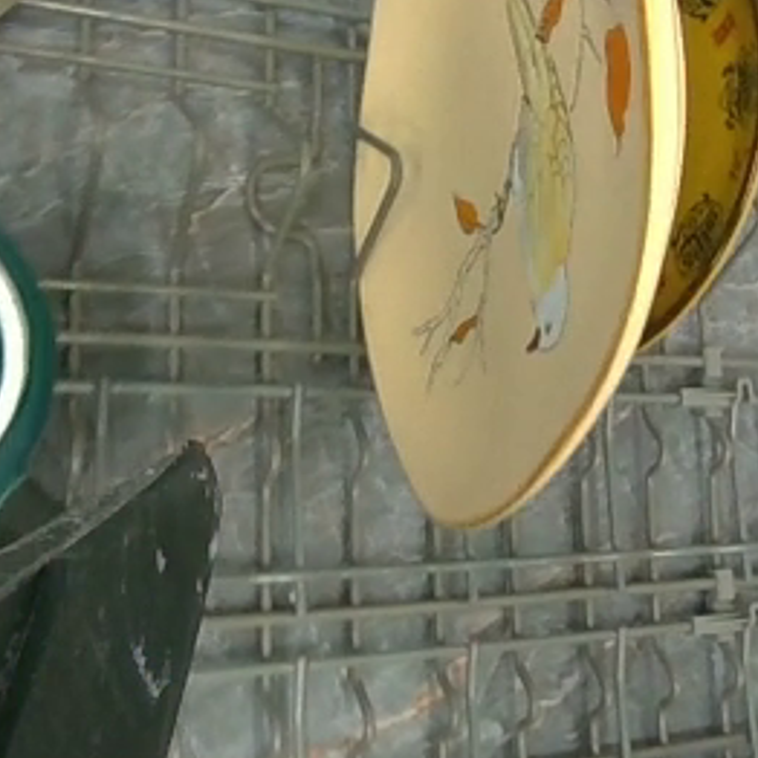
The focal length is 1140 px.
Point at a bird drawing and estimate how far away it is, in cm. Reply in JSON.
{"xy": [551, 201], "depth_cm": 28.5}
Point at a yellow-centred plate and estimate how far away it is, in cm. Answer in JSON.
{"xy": [724, 85], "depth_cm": 32.0}
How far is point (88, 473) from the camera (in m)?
0.327
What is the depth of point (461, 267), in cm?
33.9
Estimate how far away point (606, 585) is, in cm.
40.6
